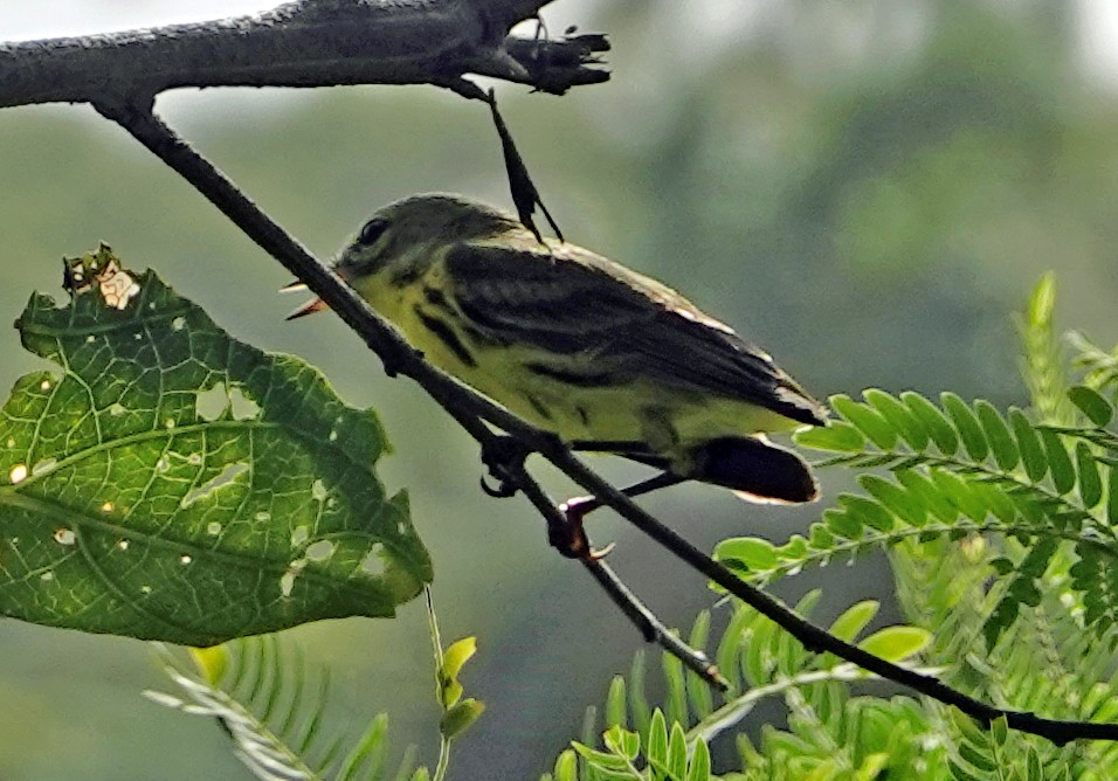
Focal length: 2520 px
more distant of the surface at column 1044, row 380 / the surface at column 746, row 396: The surface at column 746, row 396.
depth reading for the small bird at column 582, row 344: 394 mm.
measured depth of the surface at column 496, row 326: 396 mm.
sensor-to-surface at column 468, row 232 distance: 441 mm.
d(the surface at column 496, row 326, the small bird at column 582, row 344): 14 mm.
straight-line distance the surface at column 746, row 396 to the surface at column 1044, row 380: 119 mm.
